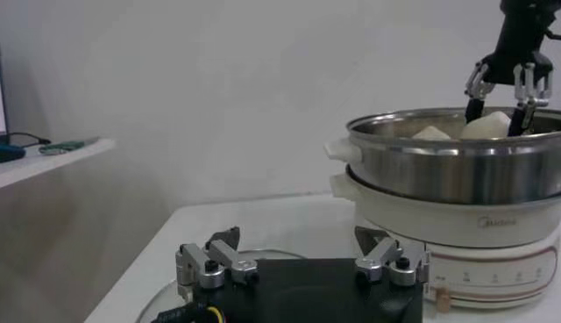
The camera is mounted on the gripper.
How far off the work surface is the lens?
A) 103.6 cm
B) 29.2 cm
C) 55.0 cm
B
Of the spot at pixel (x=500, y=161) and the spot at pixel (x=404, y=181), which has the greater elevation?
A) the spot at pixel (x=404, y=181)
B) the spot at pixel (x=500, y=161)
B
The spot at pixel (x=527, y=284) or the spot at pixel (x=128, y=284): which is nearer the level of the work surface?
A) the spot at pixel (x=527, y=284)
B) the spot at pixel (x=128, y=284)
B
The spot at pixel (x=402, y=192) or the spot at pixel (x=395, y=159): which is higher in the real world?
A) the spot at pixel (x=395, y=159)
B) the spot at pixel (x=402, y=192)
A
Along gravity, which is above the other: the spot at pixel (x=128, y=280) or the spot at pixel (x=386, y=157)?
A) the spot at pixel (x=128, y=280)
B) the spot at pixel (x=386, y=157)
B
